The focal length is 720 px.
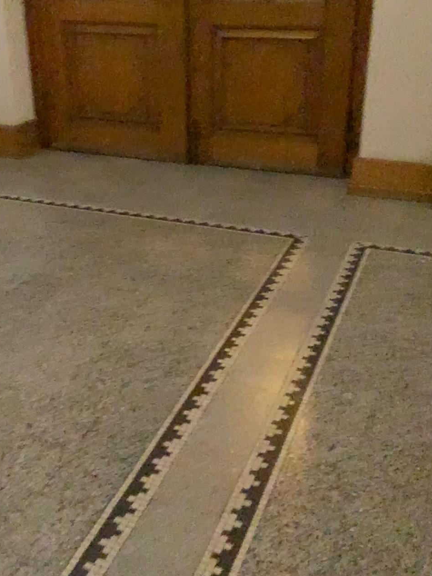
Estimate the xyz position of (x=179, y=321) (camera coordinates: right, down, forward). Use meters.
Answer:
(-0.15, 0.13, 2.89)

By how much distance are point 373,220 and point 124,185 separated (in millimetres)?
1516

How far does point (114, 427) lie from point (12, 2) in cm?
351

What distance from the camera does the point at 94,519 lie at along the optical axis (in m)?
1.93

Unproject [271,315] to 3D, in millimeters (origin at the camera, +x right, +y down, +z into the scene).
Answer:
(224, 109, 2951)

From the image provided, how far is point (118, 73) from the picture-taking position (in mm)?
4716

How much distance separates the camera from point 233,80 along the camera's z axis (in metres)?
4.48

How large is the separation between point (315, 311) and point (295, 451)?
88 cm

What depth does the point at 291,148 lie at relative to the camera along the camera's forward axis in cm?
455

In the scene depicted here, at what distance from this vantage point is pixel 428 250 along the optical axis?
11.6ft

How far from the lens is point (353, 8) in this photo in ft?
13.4

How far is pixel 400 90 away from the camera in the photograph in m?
3.92

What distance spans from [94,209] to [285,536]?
2539mm

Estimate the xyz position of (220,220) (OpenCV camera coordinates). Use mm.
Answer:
(23, -369, 3887)

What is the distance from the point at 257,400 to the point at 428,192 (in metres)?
2.11

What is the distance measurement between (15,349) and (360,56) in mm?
2699

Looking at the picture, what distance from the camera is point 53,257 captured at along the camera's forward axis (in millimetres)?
3432

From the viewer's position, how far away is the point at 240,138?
15.2ft
